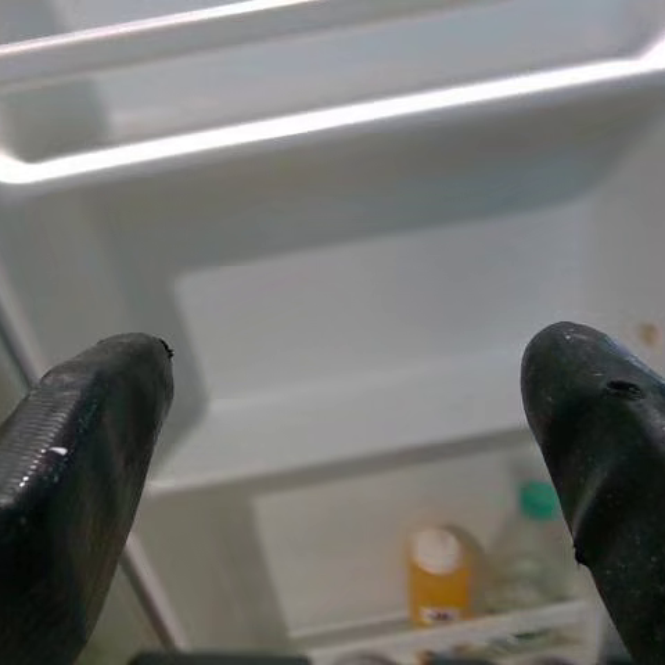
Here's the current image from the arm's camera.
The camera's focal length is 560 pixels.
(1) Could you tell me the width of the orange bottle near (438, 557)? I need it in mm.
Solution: 56 millimetres
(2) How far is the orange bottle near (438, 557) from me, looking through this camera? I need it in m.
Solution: 0.493 metres
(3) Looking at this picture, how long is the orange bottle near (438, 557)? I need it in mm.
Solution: 87 millimetres
